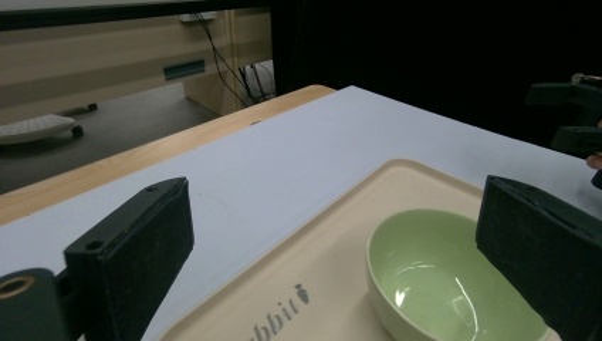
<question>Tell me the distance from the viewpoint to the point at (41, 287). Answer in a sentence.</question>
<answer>The distance from the camera to the point at (41, 287) comes out to 2.1 in.</answer>
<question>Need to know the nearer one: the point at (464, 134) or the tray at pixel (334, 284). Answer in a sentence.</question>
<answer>Depth-wise, of the point at (464, 134) and the tray at pixel (334, 284), the nearer is the tray at pixel (334, 284).</answer>
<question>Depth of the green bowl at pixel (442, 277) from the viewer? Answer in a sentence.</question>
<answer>The green bowl at pixel (442, 277) appears at a camera distance of 10.6 in.</answer>
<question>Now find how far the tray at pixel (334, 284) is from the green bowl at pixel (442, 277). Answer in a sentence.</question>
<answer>The straight-line distance between the green bowl at pixel (442, 277) and the tray at pixel (334, 284) is 3.7 in.</answer>
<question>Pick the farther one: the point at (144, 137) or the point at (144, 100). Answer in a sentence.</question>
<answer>From the camera's viewpoint, the farther of the point at (144, 137) and the point at (144, 100) is the point at (144, 100).</answer>
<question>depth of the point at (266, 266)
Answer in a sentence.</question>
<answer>From the viewpoint of this photo, the point at (266, 266) is 11.1 in away.</answer>
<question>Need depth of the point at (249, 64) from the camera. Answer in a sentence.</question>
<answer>The point at (249, 64) appears at a camera distance of 63.9 in.</answer>
